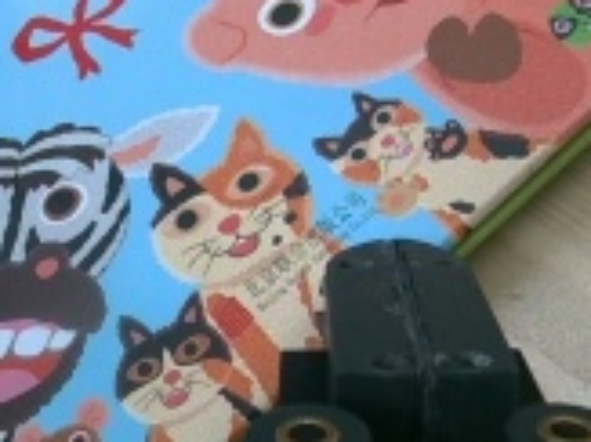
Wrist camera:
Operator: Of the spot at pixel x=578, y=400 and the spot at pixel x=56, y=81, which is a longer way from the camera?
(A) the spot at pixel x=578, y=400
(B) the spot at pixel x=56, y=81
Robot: B
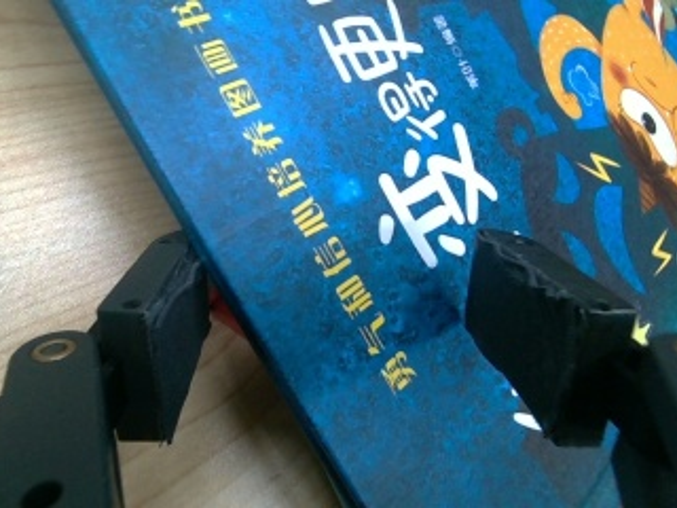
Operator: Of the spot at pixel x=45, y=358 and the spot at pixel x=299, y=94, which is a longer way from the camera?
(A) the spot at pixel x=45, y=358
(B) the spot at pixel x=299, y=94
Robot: B
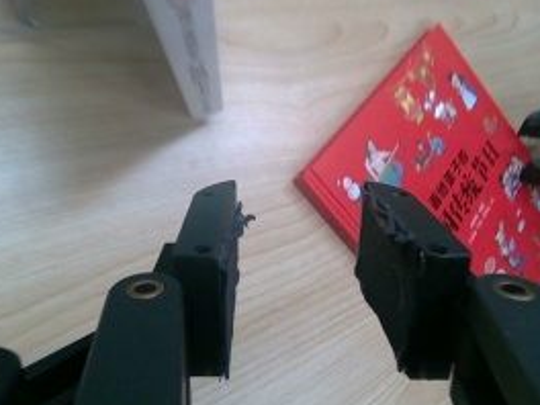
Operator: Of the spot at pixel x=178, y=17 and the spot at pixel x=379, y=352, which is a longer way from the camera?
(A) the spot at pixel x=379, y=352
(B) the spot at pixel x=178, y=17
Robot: A
